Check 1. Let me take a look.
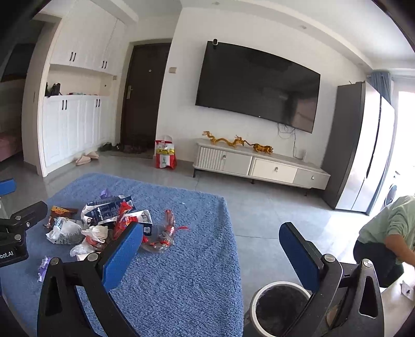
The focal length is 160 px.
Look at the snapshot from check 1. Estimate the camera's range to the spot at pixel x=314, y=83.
Approximately 1.53 m.
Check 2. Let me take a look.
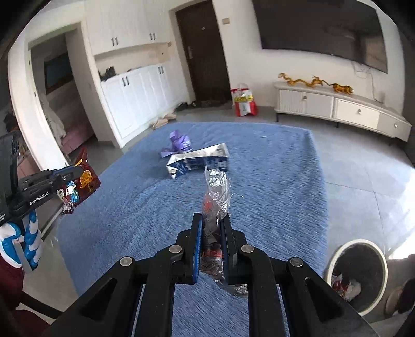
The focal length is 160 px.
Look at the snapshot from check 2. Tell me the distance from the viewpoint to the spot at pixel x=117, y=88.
Roughly 1.60 m.
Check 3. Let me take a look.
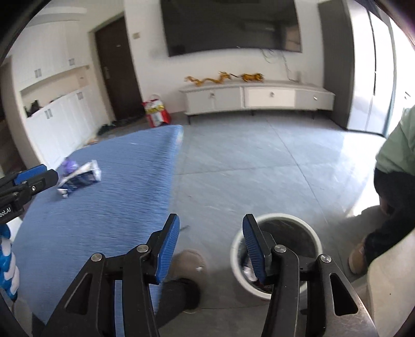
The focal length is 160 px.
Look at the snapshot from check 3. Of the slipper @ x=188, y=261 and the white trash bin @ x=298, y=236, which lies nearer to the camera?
The white trash bin, it seems.
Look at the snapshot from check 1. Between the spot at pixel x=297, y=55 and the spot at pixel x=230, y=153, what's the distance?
The distance is about 1.68 m.
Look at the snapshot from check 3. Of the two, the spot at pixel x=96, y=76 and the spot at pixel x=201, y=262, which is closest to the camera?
Pretty sure it's the spot at pixel x=201, y=262.
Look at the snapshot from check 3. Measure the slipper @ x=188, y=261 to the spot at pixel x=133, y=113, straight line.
Roughly 2.75 m in a straight line.
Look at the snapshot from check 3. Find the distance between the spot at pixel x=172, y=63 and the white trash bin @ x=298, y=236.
1.97 m
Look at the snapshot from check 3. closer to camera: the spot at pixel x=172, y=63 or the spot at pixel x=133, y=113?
The spot at pixel x=172, y=63.
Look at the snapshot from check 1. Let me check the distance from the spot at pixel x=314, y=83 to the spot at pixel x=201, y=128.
Somewhere around 1.68 m.
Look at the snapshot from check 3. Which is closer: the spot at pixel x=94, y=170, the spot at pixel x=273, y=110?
The spot at pixel x=94, y=170 is closer to the camera.
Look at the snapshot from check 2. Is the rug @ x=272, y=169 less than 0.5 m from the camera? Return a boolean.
True
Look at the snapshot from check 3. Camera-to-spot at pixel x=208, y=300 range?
Its depth is about 0.46 m.
